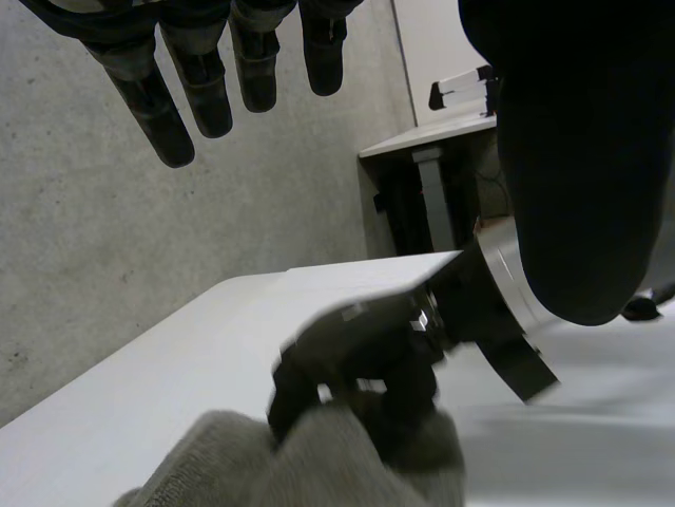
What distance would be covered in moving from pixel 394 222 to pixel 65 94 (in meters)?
1.504

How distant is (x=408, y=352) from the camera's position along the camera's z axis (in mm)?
232

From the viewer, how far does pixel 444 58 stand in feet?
7.942

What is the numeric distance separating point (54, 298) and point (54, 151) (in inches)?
9.13

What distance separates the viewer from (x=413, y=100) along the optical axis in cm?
255.9

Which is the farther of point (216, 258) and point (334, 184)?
point (334, 184)

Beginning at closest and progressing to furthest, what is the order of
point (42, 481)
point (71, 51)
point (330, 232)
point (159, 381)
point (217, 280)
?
point (42, 481) → point (159, 381) → point (71, 51) → point (217, 280) → point (330, 232)

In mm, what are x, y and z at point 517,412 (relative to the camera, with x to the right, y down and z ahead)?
(146, 127, 337)

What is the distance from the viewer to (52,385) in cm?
61.3

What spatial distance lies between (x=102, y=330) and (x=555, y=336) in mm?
677

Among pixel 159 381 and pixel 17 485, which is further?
pixel 159 381

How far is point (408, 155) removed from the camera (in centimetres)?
185.1

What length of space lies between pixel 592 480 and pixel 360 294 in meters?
0.416

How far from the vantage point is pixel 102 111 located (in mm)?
731

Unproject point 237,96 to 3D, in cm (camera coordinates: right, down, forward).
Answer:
(-26.2, -41.7, 107.3)

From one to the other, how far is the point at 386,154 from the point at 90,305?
1.472 m

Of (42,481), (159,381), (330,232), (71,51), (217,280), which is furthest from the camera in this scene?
(330,232)

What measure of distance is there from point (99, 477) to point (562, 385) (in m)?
0.435

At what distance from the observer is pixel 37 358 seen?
0.599 metres

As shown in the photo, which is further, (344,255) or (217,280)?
(344,255)

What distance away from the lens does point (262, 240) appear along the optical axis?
111.3cm

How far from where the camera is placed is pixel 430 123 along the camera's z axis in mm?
2550

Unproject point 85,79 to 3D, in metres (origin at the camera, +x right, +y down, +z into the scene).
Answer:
(-0.436, -0.306, 0.709)
